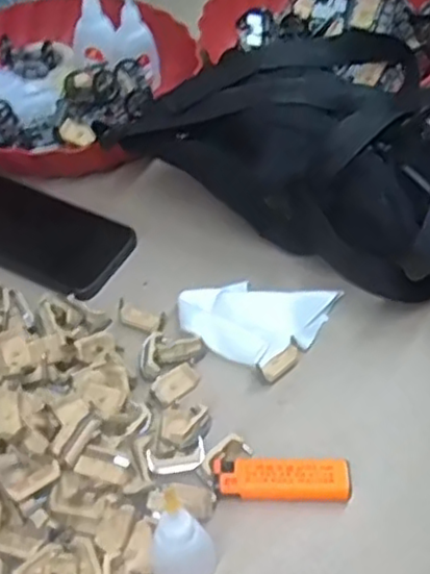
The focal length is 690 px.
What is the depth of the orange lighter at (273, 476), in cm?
41.4
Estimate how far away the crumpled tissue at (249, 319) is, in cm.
48.2
